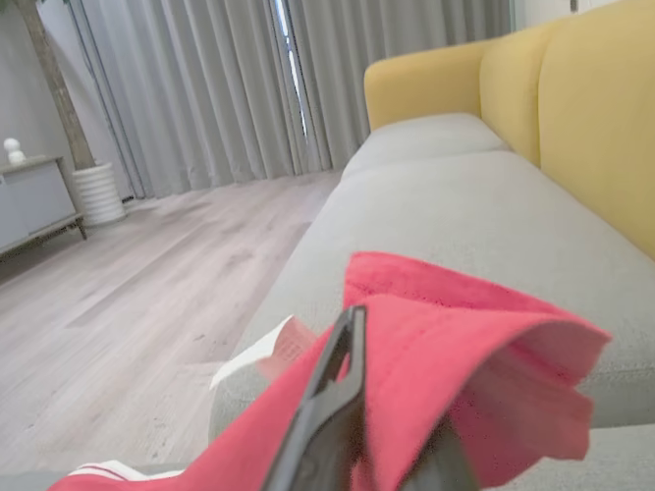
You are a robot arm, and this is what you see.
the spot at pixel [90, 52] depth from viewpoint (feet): 11.9
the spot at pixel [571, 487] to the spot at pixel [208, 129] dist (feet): 12.2
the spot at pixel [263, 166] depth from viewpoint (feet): 12.1
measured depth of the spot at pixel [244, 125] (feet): 11.9
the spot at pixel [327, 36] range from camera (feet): 11.0
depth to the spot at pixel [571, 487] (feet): 0.9
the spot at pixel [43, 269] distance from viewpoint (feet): 8.1
